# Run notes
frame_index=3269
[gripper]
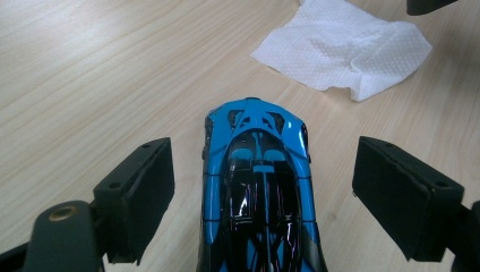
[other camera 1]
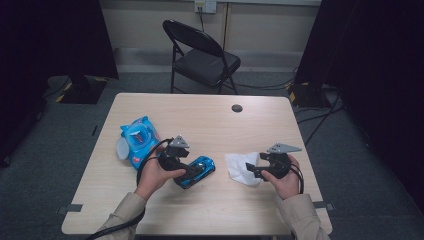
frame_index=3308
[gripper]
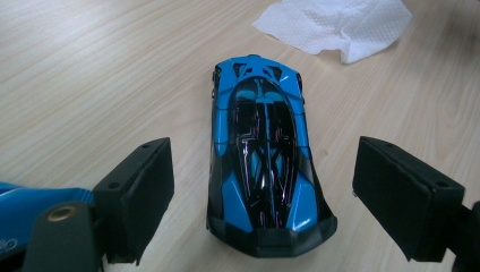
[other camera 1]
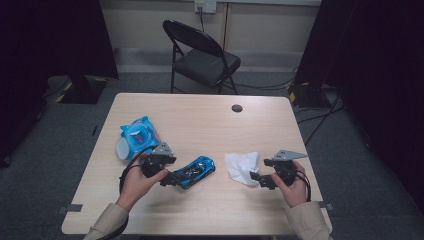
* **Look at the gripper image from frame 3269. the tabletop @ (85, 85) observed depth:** 183 mm
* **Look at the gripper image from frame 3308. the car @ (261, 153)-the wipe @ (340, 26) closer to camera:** the car
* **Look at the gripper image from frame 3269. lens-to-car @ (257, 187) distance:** 130 mm
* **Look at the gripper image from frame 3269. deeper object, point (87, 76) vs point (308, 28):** point (308, 28)
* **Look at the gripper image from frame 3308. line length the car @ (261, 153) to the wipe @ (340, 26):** 176 mm
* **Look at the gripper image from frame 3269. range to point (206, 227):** 125 mm
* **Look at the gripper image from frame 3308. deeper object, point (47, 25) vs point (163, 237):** point (47, 25)
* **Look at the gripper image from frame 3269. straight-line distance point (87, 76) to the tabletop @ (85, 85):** 9 mm
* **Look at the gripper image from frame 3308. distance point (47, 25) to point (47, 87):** 70 mm
